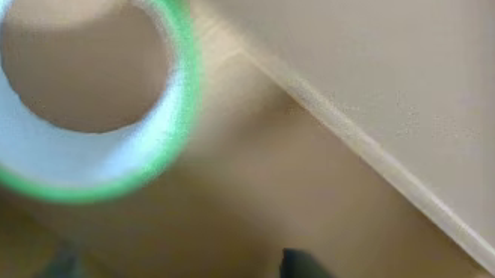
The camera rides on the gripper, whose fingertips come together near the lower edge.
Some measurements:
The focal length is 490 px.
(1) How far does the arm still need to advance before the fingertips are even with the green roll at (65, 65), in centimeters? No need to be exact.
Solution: 12 cm more.
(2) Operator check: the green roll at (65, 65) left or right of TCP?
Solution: My answer: left.
